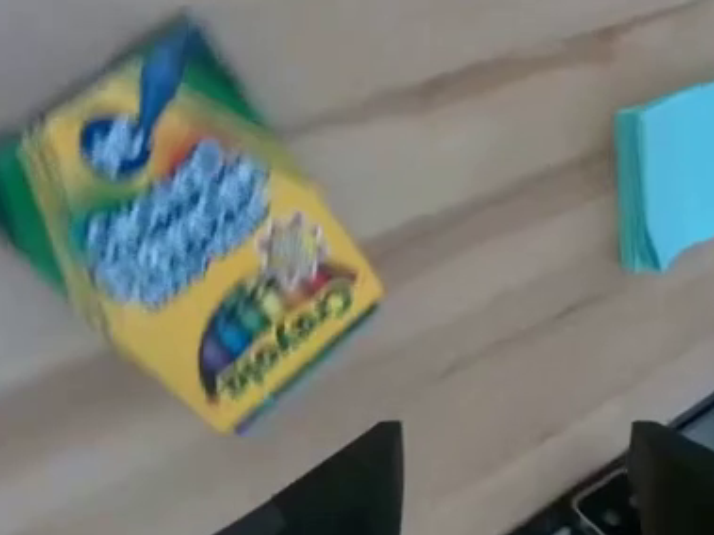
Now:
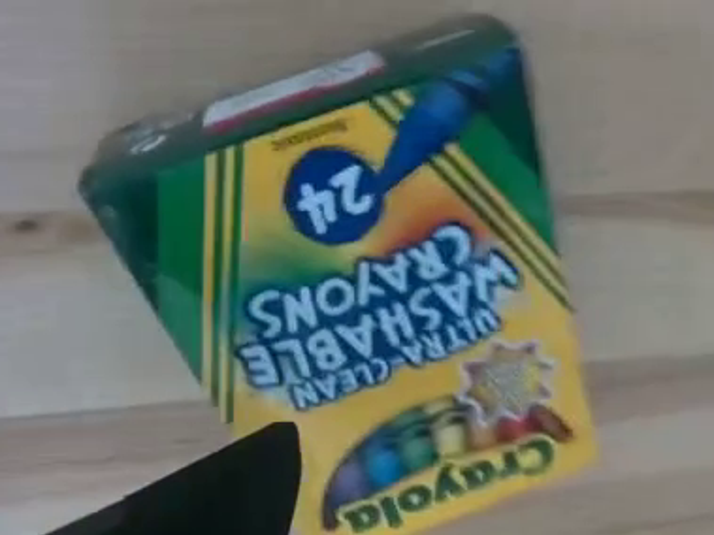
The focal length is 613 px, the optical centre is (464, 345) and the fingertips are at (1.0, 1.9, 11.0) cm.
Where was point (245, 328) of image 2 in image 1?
[90, 257]
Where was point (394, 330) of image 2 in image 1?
[194, 234]
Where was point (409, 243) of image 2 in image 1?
[180, 163]
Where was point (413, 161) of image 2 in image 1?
[158, 106]
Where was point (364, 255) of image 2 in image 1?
[152, 180]
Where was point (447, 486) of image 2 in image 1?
[286, 342]
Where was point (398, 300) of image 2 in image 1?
[188, 209]
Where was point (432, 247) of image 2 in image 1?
[197, 162]
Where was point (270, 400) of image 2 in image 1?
[128, 311]
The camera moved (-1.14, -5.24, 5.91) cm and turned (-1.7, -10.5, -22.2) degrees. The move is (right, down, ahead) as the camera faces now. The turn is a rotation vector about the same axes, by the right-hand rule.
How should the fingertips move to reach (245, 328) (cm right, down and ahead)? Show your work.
Same point in image 1: (90, 257)
Lens distortion: small
Without the rotation = (90, 257) rotated by (1.7, 10.5, 22.2) degrees = (283, 142)
Parallax in y = 142 − 328 = -186 px
Pixels from centre = 142 − 345 = -203 px
Depth = (focal length × move down − pixels from centre × move ahead) / parallax = (613 × (-5.24) − (-203) × 5.91) / (-186) = (-3212.12 − (-1199.73)) / (-186) = -2012.39 / (-186) = 10.8 cm
Right of the camera = (x − centre x) × depth / focal length = (245 − 464) × 10.8 / 613 = -3.9 cm
Down from the camera = (y − centre y) × depth / focal length = (328 − 345) × 10.8 / 613 = -0.3 cm
Offset = (right, down, depth) − fingertips = (-3.9, -0.3, 10.8) − (1.0, 1.9, 11.0) = (-4.9, -2.2, -0.2) cm
Between the fingers? no
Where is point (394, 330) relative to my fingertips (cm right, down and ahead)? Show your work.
Same point in image 1: (194, 234)
Lens distortion: small
Without the rotation = (194, 234) rotated by (1.7, 10.5, 22.2) degrees = (376, 153)
Parallax in y = 153 − 330 = -177 px
Pixels from centre = 153 − 345 = -192 px
Depth = (focal length × move down − pixels from centre × move ahead) / parallax = (613 × (-5.24) − (-192) × 5.91) / (-177) = (-3212.12 − (-1134.72)) / (-177) = -2077.4 / (-177) = 11.7 cm
Right of the camera = (x − centre x) × depth / focal length = (394 − 464) × 11.7 / 613 = -1.3 cm
Down from the camera = (y − centre y) × depth / focal length = (330 − 345) × 11.7 / 613 = -0.3 cm
Offset = (right, down, depth) − fingertips = (-1.3, -0.3, 11.7) − (1.0, 1.9, 11.0) = (-2.3, -2.2, 0.7) cm
Between the fingers? no
